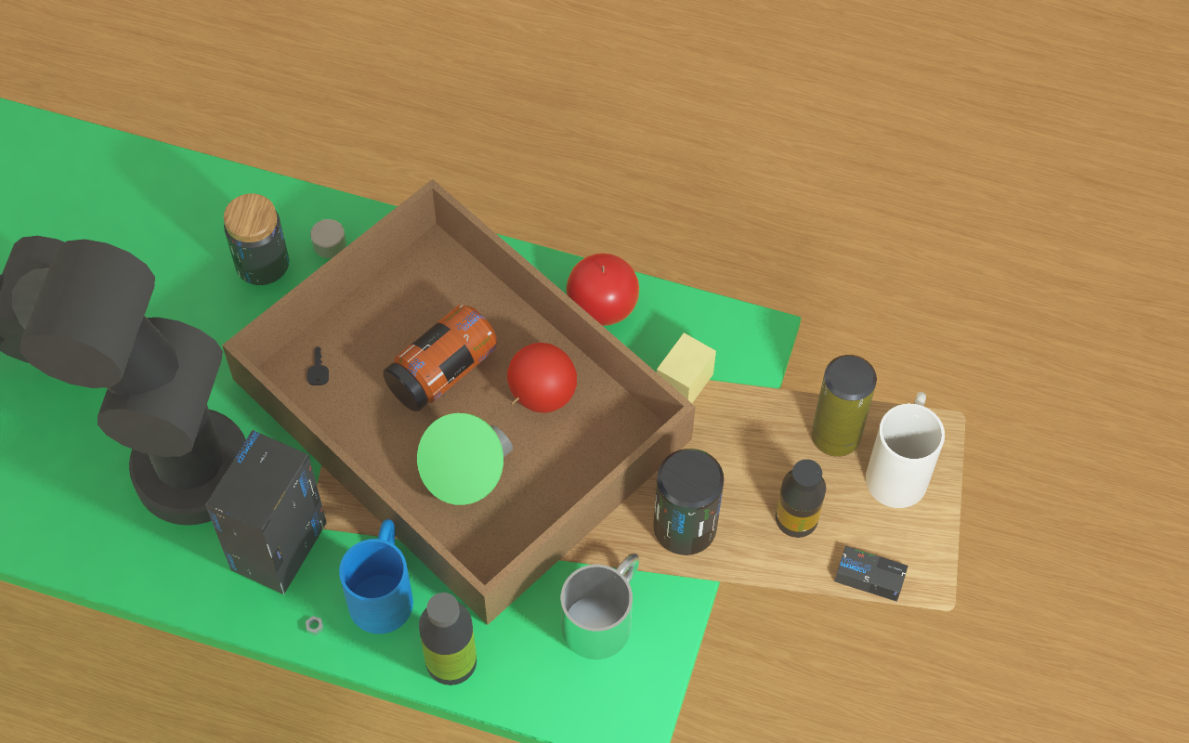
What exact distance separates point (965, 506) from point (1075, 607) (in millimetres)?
225

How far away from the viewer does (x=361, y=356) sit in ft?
7.020

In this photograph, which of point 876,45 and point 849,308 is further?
point 876,45

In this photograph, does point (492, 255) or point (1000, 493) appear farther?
point (1000, 493)

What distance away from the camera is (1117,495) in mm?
3058

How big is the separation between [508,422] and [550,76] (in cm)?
146.0

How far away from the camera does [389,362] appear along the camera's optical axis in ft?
7.008

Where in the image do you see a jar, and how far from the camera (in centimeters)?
[440,358], 207.1 centimeters

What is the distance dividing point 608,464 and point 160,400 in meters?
0.485

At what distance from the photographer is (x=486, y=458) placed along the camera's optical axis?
6.593ft

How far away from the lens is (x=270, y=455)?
1.905m

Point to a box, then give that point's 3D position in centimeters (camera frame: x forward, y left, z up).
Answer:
[267, 512], at (187.6, 31.2, -13.4)

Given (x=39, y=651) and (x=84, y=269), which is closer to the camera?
(x=84, y=269)

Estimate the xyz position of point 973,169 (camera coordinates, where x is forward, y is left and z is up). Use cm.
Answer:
(335.5, -64.8, 34.5)

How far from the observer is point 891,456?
1972mm

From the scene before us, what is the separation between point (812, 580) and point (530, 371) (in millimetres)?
362

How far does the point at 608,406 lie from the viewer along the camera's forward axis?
211.2 cm

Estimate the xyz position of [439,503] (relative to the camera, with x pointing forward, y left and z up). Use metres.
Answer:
(2.054, 0.162, -0.138)

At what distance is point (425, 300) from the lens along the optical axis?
2174 mm
